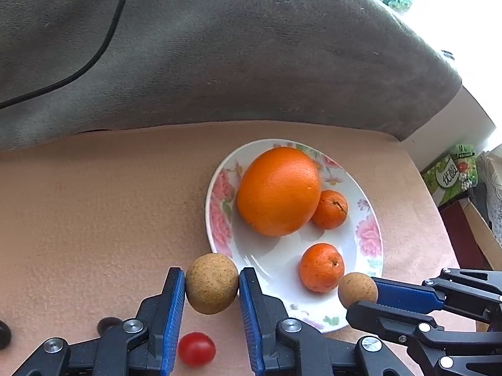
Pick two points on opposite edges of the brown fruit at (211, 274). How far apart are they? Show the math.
Actual span ≈ 2.9 cm
Edge pixels: (211, 253), (211, 313)
Span in pixels = 313 − 253 = 60 px
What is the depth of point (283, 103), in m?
0.257
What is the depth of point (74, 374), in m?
0.062
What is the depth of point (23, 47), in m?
0.119
